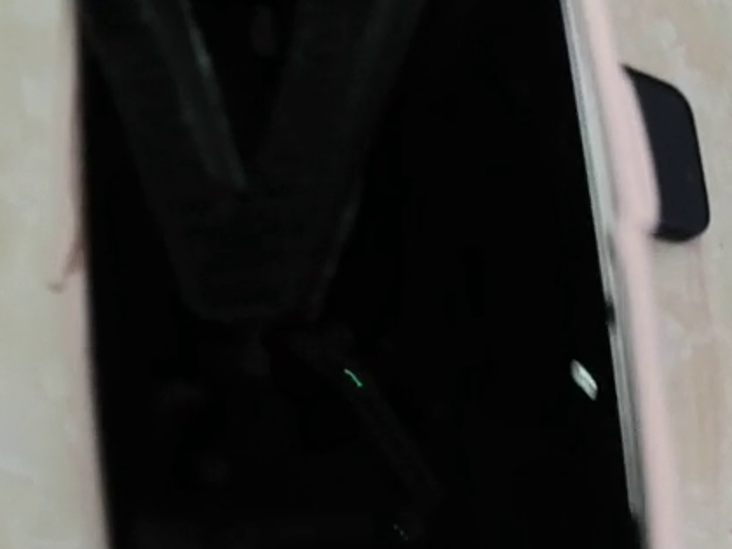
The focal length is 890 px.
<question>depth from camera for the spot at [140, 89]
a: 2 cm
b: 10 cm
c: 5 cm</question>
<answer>b: 10 cm</answer>
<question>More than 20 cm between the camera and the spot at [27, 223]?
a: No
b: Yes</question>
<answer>b: Yes</answer>
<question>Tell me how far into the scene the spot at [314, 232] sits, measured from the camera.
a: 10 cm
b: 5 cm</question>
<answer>a: 10 cm</answer>
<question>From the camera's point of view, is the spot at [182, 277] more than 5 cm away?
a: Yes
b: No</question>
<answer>a: Yes</answer>
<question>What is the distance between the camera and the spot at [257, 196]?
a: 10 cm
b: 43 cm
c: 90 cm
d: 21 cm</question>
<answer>a: 10 cm</answer>
